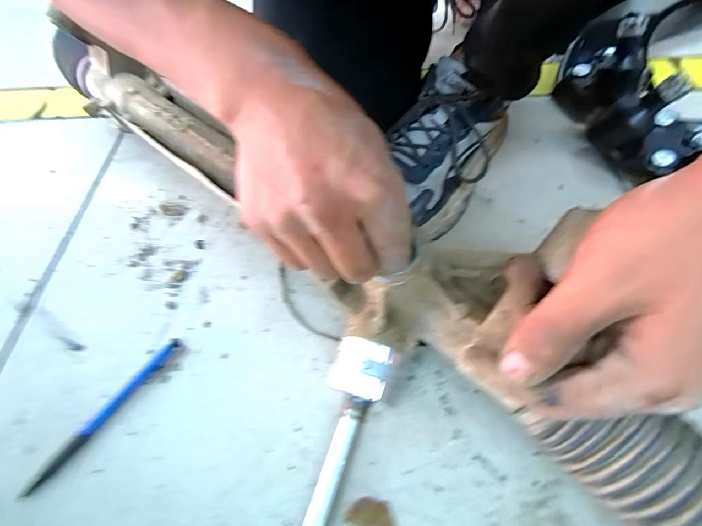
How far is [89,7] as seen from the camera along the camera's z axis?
19.9cm

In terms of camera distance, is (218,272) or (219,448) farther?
(218,272)

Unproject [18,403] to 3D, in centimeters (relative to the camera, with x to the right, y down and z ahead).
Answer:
(-27.0, 11.4, 28.3)

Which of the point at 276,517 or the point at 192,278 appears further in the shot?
the point at 192,278

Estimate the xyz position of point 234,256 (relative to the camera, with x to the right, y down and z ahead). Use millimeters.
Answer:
(-119, -7, 355)

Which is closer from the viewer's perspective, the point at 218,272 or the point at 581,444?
the point at 581,444

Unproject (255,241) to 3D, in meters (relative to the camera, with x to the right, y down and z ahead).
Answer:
(-0.100, -0.023, 0.363)

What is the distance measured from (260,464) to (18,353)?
0.779 ft

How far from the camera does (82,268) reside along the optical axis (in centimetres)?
34.8

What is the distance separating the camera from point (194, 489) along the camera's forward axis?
0.811 ft

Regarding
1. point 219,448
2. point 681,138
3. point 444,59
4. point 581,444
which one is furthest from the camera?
point 681,138

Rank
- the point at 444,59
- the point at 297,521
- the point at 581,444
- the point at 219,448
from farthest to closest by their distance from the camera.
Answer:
the point at 444,59
the point at 219,448
the point at 297,521
the point at 581,444

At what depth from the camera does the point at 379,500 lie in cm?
24.0

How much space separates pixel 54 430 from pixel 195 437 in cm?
11.0

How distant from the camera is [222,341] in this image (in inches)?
12.04

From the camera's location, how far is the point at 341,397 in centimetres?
27.7

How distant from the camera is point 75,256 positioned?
1.174ft

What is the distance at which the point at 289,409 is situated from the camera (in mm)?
275

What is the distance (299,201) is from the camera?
0.493 ft

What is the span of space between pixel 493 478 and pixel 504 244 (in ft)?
0.691

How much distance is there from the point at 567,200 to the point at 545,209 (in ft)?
0.107

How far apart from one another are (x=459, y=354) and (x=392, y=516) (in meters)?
0.119

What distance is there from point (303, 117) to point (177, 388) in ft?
0.801
